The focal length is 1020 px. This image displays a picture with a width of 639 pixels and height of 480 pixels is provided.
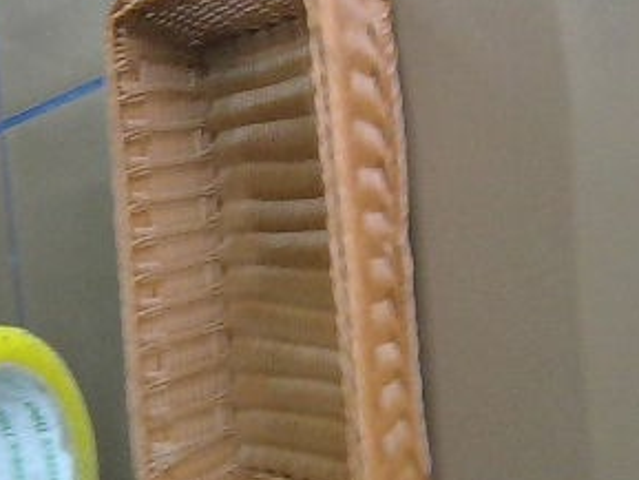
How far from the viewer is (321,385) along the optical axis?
0.60 m

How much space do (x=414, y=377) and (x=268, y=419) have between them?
147 millimetres

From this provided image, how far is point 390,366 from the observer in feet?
1.70

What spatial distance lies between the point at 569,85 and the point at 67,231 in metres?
0.58

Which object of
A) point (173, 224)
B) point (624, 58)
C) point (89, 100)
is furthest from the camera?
point (89, 100)

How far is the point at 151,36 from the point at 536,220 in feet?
1.00

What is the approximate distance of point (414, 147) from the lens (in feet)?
1.73

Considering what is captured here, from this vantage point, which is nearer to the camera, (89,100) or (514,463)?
(514,463)

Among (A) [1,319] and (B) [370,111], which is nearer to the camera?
(B) [370,111]

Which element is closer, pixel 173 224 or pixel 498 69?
pixel 498 69

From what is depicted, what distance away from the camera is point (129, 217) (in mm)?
666

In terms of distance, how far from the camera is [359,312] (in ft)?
1.59

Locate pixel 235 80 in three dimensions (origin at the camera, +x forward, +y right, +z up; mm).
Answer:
(650, -54, 102)

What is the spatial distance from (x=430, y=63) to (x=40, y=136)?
53.3 centimetres

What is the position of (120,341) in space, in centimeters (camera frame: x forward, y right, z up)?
(84.5, -16.4, -8.3)

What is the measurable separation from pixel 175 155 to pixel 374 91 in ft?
0.67

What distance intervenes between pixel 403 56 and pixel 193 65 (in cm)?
19.1

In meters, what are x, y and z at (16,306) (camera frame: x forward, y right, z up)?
(1.038, -0.308, -0.067)

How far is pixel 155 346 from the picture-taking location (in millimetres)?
677

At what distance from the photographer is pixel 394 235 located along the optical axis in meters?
0.52

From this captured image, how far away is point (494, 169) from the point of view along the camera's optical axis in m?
0.48

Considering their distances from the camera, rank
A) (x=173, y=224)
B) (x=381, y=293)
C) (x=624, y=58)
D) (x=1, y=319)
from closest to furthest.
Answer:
(x=624, y=58)
(x=381, y=293)
(x=173, y=224)
(x=1, y=319)

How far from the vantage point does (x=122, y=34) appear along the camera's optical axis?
0.65 m
